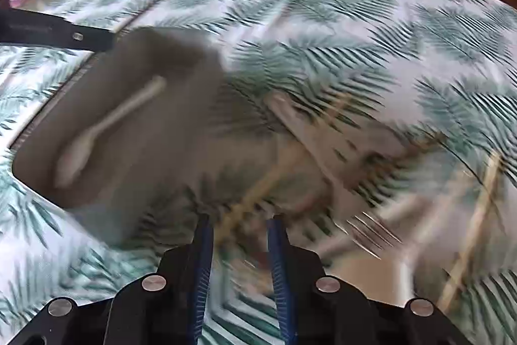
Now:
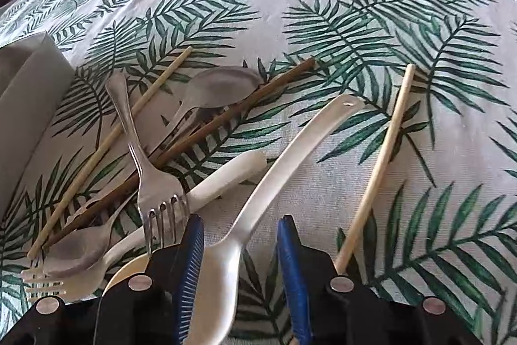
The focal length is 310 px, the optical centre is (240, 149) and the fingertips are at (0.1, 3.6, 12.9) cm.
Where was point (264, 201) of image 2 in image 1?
[422, 228]
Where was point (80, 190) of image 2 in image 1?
[263, 196]
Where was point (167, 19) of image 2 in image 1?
[315, 57]
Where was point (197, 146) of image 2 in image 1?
[367, 180]
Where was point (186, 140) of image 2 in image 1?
[361, 174]
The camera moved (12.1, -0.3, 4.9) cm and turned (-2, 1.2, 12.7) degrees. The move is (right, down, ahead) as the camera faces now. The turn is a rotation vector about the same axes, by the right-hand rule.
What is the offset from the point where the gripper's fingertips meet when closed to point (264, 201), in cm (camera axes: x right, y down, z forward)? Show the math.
In image 1: (422, 228)
Lens distortion: too large to triangulate
Depth ≈ 13.9 cm
Right of the camera = (x − centre x) × depth / focal length = (264 − 240) × 13.9 / 310 = 1.1 cm
Down from the camera = (y − centre y) × depth / focal length = (201 − 149) × 13.9 / 310 = 2.3 cm
From the fingertips = (right, down, depth) − fingertips = (1.1, 2.3, 13.9) − (0.1, 3.6, 12.9) = (1.0, -1.3, 1.0) cm
If I closed now, would that point be between the fingertips? maybe
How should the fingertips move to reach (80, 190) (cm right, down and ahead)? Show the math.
In image 1: (263, 196)
Lens distortion: too large to triangulate
Depth ≈ 18.0 cm
Right of the camera ≈ -10.3 cm
Down from the camera ≈ 2.7 cm
From the fingertips = (right, down, depth) − fingertips = (-10.3, 2.7, 18.0) − (0.1, 3.6, 12.9) = (-10.4, -0.9, 5.1) cm
If I closed now, would that point be between the fingertips? no
